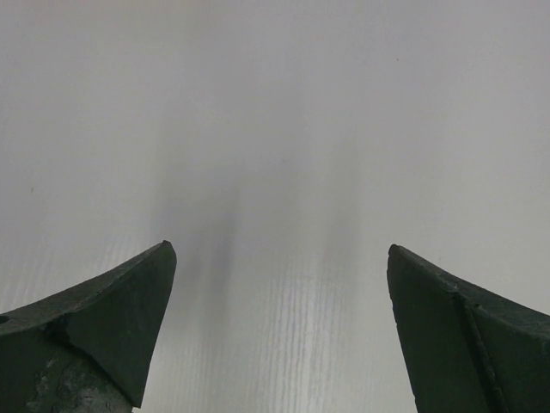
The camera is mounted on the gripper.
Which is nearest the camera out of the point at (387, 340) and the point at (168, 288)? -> The point at (168, 288).
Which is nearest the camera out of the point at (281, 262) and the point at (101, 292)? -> The point at (101, 292).
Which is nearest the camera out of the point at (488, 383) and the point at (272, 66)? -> The point at (488, 383).
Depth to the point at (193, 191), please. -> Roughly 27.3 cm.
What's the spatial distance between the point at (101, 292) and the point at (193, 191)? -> Just about 18.3 cm.
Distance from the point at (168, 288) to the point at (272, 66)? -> I get 22.7 cm.
